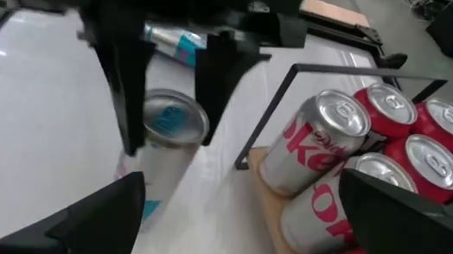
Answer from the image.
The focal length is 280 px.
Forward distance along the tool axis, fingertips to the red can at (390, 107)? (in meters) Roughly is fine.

0.17

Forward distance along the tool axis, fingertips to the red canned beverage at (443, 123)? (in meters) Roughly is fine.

0.17

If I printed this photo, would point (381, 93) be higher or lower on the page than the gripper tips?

Higher.

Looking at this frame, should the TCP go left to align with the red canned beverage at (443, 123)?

No.

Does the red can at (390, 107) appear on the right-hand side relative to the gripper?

Yes.

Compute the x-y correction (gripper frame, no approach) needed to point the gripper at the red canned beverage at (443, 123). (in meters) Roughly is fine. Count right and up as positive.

0.22, -0.03

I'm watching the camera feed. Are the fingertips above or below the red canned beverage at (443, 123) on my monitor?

Below.

